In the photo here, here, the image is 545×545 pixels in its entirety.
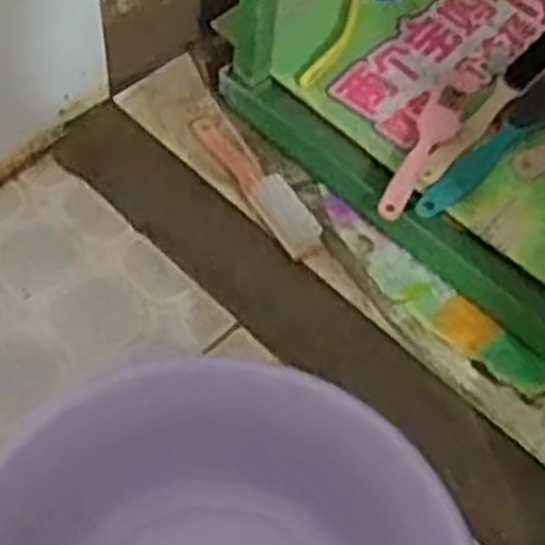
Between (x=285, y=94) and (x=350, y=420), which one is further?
(x=285, y=94)

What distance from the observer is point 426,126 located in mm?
939

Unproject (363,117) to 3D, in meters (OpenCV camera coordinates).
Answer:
(0.093, -0.158, 0.973)

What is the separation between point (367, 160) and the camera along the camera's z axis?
94.9cm

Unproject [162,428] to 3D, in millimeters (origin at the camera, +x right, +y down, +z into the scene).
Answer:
(-85, 121, 731)

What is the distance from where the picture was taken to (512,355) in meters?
0.89

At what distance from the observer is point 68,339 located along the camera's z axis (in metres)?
0.88

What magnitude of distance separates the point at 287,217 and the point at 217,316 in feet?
0.39

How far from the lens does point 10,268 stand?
36.34 inches

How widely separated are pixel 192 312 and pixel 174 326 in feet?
0.09

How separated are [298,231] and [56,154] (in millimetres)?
288

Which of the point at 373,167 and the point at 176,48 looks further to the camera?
the point at 176,48

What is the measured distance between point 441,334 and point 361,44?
1.076 feet

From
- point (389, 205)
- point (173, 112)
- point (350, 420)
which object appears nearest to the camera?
point (350, 420)

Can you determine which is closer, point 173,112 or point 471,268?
point 471,268

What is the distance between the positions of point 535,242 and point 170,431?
0.40 m

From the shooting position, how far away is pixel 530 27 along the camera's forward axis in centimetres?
102.8

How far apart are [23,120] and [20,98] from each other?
1.08 inches

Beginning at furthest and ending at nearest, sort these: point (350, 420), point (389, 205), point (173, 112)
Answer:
1. point (173, 112)
2. point (389, 205)
3. point (350, 420)

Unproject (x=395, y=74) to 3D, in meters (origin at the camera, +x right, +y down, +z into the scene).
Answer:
(0.128, -0.205, 0.995)

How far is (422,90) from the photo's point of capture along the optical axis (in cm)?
98.7

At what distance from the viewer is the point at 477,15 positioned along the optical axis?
1044mm

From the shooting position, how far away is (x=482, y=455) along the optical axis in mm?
835
